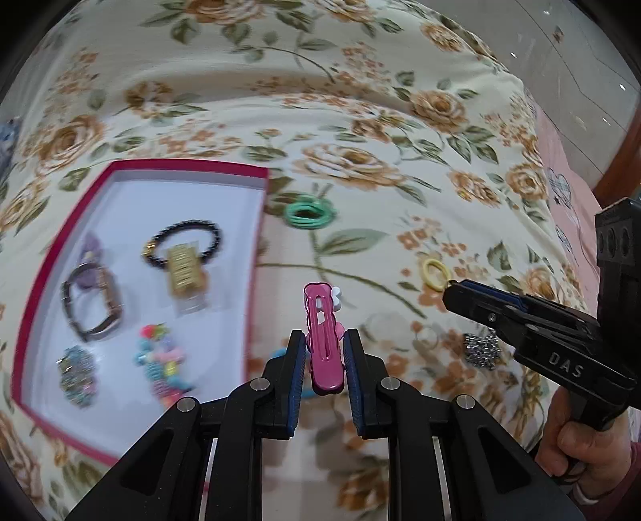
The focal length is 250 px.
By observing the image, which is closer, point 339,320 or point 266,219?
point 339,320

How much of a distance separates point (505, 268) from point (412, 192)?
17.6cm

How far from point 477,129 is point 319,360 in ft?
2.386

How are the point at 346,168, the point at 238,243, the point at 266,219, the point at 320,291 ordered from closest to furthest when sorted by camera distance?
the point at 320,291 → the point at 238,243 → the point at 266,219 → the point at 346,168

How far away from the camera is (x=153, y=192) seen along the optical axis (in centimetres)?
21.7

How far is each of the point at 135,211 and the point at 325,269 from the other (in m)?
0.212

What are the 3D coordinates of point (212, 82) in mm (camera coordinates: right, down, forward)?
(-212, -362, 325)

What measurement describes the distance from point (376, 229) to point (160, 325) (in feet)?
0.751

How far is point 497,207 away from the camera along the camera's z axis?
39.1 cm

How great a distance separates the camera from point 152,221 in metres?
0.198

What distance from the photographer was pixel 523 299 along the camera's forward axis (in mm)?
141

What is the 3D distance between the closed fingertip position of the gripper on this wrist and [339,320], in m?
0.062

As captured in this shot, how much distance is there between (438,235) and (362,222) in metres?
0.104

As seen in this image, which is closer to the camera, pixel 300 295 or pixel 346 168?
pixel 300 295

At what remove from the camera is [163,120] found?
30.5 cm

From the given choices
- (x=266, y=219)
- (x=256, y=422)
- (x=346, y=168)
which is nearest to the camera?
(x=256, y=422)

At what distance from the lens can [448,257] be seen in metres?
0.267

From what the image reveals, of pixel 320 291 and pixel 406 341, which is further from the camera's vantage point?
pixel 406 341

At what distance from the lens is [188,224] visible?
0.205 metres

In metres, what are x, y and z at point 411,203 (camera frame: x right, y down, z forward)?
(0.116, -0.094, 0.305)

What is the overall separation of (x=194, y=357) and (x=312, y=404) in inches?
3.48

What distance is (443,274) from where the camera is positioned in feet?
0.818

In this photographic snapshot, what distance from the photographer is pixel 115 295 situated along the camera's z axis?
0.141 metres

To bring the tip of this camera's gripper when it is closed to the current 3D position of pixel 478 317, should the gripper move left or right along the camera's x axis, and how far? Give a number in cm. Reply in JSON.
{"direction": "right", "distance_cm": 9.5}

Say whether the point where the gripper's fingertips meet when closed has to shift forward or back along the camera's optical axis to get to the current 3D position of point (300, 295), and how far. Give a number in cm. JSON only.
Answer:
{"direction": "forward", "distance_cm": 6.8}

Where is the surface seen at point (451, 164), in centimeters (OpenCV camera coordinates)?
(27.0, -23.3, 43.9)

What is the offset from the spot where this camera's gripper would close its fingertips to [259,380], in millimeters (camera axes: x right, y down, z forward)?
(-23, 3, -50)
